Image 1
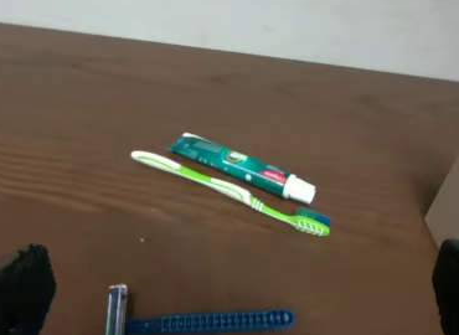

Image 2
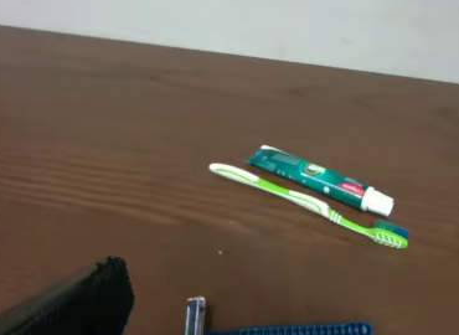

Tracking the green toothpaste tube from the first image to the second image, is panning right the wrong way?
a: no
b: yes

a: no

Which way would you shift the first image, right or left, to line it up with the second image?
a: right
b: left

a: right

